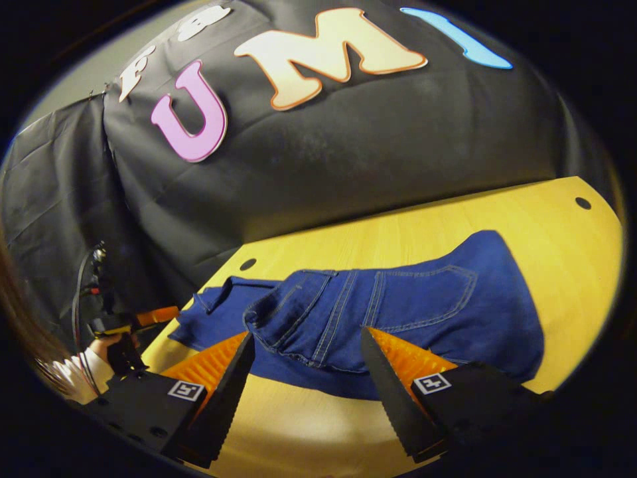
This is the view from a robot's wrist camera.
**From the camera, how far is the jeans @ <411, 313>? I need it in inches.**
about 7.7 in

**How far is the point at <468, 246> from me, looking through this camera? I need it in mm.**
about 237 mm

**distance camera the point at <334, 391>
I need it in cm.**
about 17.0 cm

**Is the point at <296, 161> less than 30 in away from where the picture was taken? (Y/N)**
Y

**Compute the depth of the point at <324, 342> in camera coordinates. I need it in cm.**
about 20.7 cm

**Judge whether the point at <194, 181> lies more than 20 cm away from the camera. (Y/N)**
Y

